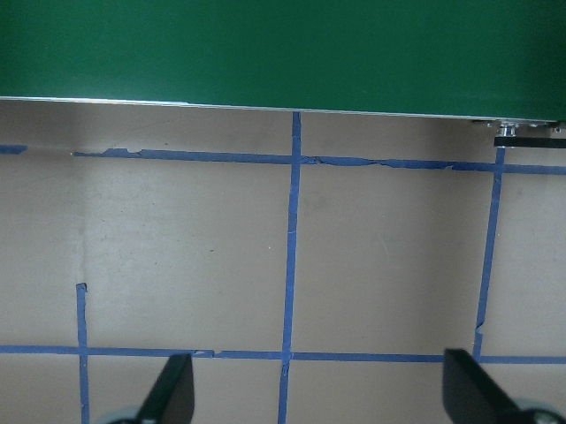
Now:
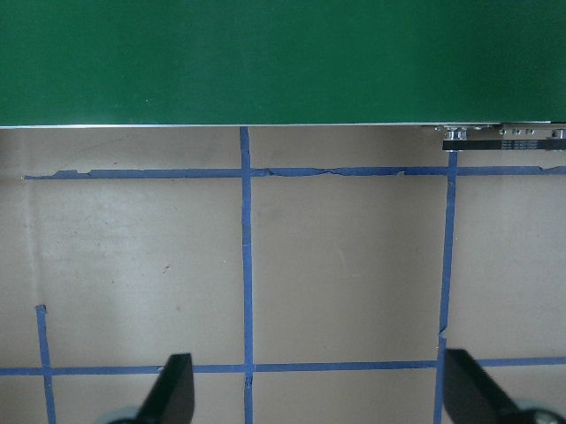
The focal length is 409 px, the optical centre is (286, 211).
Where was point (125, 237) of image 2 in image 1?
[171, 218]
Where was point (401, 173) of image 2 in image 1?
[449, 168]
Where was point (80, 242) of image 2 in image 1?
[126, 222]
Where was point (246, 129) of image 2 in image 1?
[299, 115]
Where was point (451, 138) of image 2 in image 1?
[504, 134]
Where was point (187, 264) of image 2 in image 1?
[231, 249]
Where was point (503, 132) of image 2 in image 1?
[558, 130]
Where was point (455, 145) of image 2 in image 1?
[509, 141]
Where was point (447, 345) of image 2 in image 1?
[482, 341]
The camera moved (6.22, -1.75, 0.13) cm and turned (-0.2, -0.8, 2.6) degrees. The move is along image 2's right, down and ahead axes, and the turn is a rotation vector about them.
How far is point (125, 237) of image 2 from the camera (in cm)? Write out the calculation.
In image 1: (171, 218)
Lens distortion: small
With the camera's turn undone = (171, 218) rotated by (0.2, 0.8, -2.6) degrees = (178, 222)
Parallax in x = 178 - 125 = 53 px
Pixels from centre = 178 - 286 = -108 px
Depth = (focal length * move right - pixels from centre * move ahead) / parallax = (409 * 6.22 - (-108) * 0.13) / 53 = (2543.98 - (-14.04)) / 53 = 2558.02 / 53 = 48.3 cm
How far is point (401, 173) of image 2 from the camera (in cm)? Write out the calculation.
In image 1: (449, 168)
Lens distortion: small
With the camera's turn undone = (449, 168) rotated by (0.2, 0.8, -2.6) degrees = (454, 159)
Parallax in x = 454 - 401 = 53 px
Pixels from centre = 454 - 286 = 168 px
Depth = (focal length * move right - pixels from centre * move ahead) / parallax = (409 * 6.22 - 168 * 0.13) / 53 = (2543.98 - 21.84) / 53 = 2522.14 / 53 = 47.6 cm
